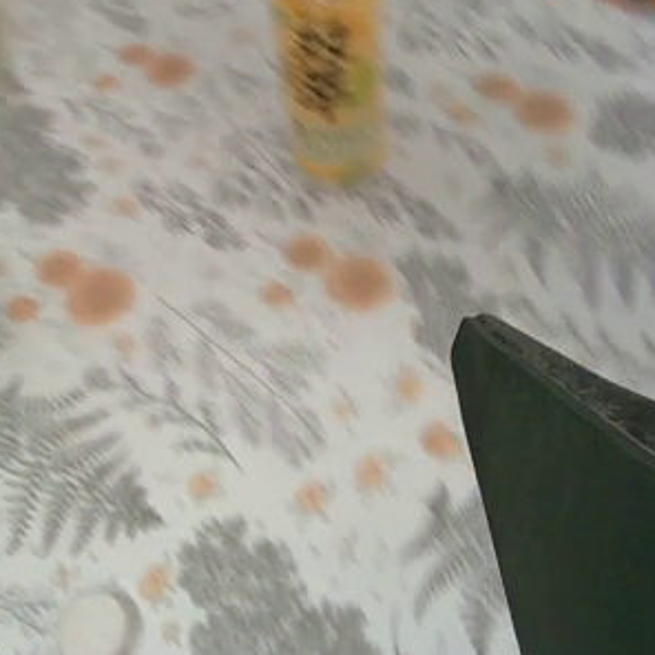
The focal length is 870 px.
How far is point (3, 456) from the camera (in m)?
0.528
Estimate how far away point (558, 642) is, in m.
0.104
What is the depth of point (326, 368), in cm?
52.8
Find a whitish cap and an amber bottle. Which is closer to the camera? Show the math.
Whitish cap: at (98, 629), depth ≈ 45.5 cm
Amber bottle: at (330, 65), depth ≈ 51.3 cm
Compare the depths: 45.5 < 51.3
Answer: whitish cap
